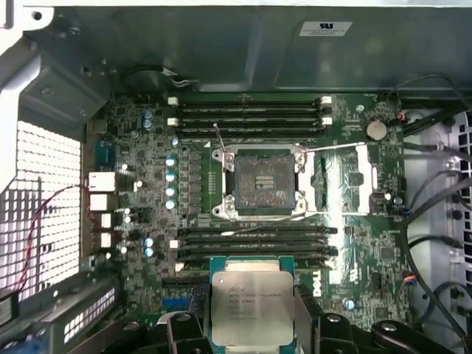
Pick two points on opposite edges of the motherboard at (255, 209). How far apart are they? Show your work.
True span: about 28.2 cm
Edge pixels: (117, 209), (402, 211)
Apparent span = sqrt((402 - 117)^2 + (211 - 209)^2) = 285 px
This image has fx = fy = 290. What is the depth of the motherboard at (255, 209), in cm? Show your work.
Distance from the camera = focal length * true span / apparent span = 290 * 28.2 / 285 = 28.7 cm
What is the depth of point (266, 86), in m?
0.28
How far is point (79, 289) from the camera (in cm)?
23.2
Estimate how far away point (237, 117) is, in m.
0.29
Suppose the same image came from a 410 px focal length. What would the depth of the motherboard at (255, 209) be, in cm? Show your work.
Distance from the camera = focal length * true span / apparent span = 410 * 28.2 / 285 = 40.6 cm
